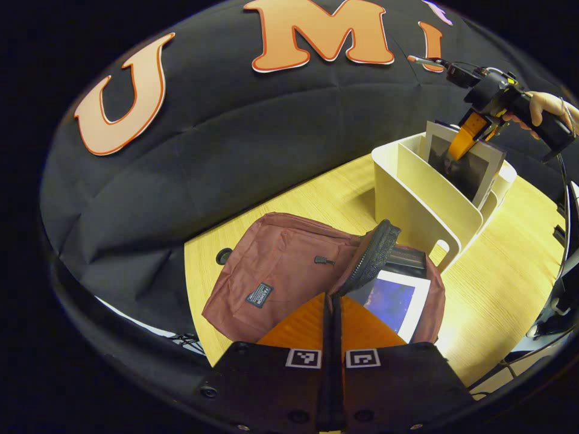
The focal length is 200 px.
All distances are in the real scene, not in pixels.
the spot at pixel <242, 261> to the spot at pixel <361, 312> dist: 27.5 cm
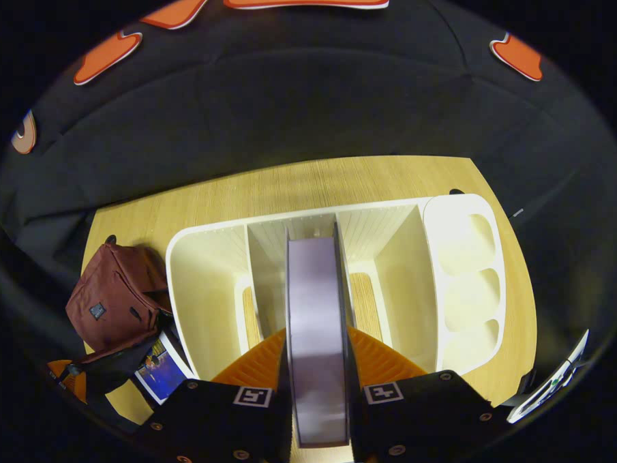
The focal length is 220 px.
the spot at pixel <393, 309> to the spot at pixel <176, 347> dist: 35.2 cm
